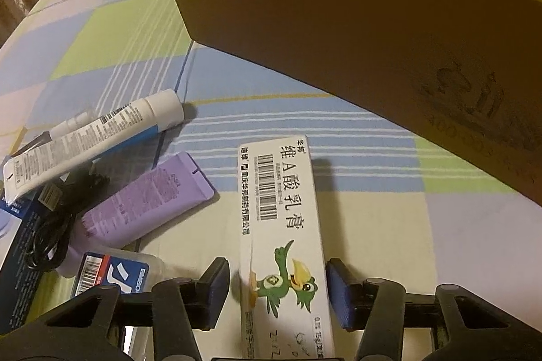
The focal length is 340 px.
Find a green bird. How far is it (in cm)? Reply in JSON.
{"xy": [275, 286], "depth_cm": 12.3}
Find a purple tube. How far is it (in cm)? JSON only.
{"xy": [147, 202], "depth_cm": 18.8}
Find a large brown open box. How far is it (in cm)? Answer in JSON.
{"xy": [391, 53], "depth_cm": 16.0}
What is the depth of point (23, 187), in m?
0.168
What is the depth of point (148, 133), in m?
0.216
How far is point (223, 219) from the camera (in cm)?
19.2
